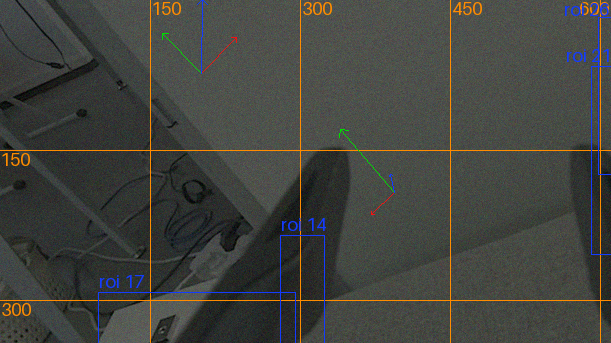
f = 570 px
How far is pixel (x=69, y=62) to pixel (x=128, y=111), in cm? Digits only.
42

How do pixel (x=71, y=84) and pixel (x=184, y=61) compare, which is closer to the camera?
pixel (x=184, y=61)

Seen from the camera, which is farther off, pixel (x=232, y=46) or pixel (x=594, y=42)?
pixel (x=232, y=46)

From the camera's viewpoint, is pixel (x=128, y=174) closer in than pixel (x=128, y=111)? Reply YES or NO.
YES.

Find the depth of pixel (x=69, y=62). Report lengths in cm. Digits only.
244

